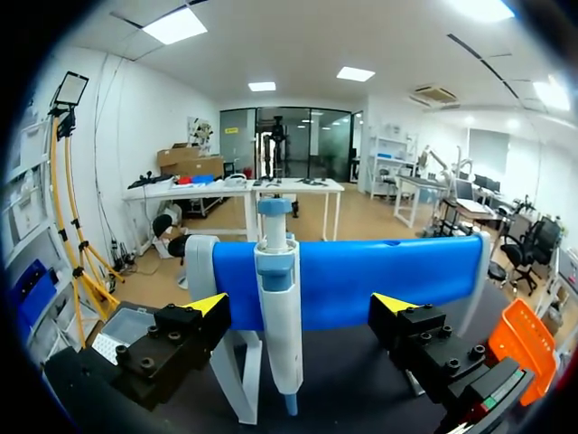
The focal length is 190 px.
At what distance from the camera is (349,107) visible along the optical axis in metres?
4.78

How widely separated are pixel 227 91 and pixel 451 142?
626.4cm

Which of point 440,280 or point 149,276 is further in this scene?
point 149,276

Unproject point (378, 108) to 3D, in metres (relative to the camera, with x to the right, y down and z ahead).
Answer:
(1.916, -2.802, 3.670)

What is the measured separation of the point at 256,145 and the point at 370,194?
11.621 ft

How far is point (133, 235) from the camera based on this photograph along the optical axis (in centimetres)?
170.3

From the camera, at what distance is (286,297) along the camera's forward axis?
0.09 meters

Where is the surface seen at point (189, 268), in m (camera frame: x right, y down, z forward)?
(-0.076, 0.029, 0.116)

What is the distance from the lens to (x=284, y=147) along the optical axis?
287.8cm

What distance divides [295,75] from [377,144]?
90.97 inches

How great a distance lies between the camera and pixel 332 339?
0.33 m

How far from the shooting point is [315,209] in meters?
3.36

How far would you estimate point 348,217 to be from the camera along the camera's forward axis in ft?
10.06

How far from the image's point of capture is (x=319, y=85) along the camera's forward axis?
3544mm

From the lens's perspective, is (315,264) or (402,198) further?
(402,198)

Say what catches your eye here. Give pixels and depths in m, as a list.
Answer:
- blue stand (389, 277): 0.133 m

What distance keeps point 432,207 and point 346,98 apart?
3651 mm

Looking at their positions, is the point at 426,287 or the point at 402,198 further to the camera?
the point at 402,198
